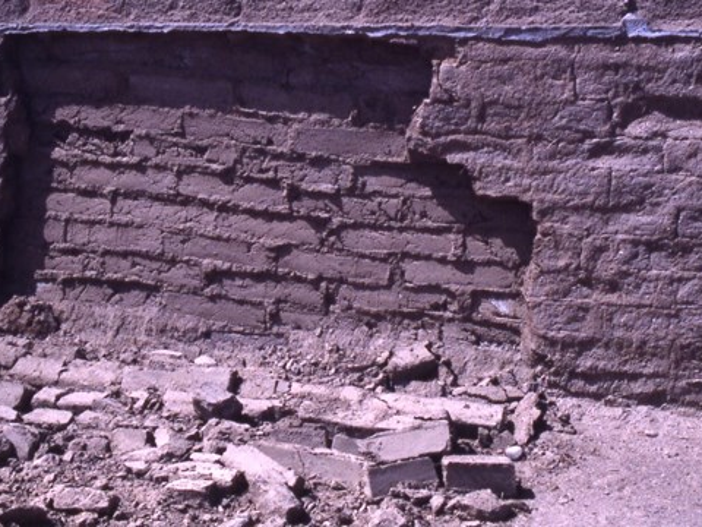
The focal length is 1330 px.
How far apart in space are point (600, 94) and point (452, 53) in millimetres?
566

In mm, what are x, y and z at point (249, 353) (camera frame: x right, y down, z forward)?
(-417, 369, 5425)

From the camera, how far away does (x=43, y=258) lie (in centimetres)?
565

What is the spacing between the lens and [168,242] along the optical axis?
546 cm

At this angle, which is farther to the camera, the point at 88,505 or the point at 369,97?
the point at 369,97

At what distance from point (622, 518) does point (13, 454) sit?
7.07 ft

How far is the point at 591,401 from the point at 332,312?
108 cm

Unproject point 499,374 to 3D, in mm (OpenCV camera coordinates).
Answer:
(575, 428, 5156)

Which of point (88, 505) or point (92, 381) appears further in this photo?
point (92, 381)

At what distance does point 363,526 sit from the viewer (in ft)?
14.1

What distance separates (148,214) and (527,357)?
1650 mm

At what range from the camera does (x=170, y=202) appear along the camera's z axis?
5.43 metres

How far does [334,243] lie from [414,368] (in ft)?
1.95

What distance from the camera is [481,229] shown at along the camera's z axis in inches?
202

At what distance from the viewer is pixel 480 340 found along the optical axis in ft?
17.2

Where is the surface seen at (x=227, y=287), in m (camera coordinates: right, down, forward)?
(-0.51, 0.10, 5.44)

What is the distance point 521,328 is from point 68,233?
1.94 meters

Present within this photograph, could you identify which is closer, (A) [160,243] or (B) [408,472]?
(B) [408,472]

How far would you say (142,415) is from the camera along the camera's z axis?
506 cm

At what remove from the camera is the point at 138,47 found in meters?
5.35

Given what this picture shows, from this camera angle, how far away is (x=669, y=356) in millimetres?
4972
